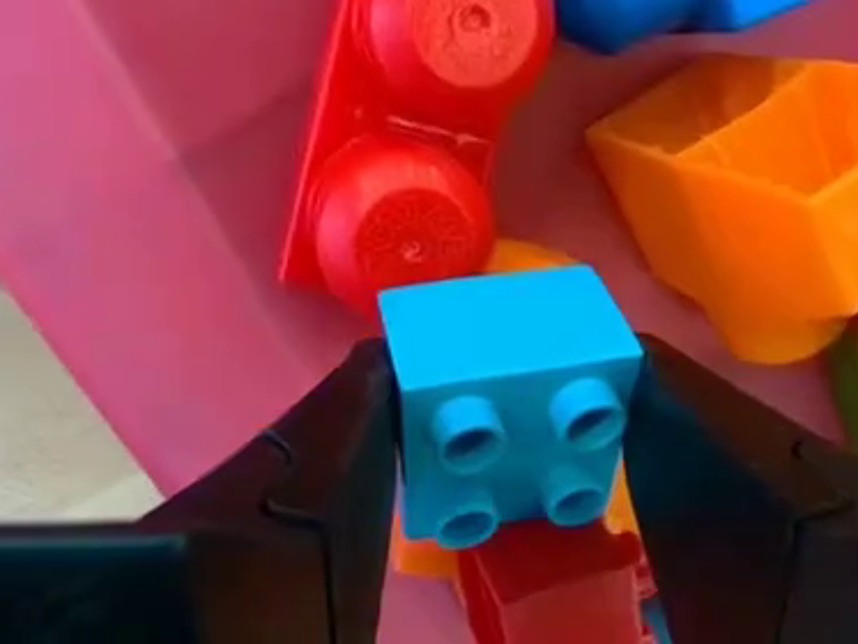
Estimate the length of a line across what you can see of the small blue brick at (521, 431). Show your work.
Physical span ≈ 3.5 cm
Opposite edges: (504, 274), (531, 518)
Span in the image = √((531 − 504)² + (518 − 274)²) = 245 px
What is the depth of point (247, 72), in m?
0.134
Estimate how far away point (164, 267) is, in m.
0.139
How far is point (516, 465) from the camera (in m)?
0.098
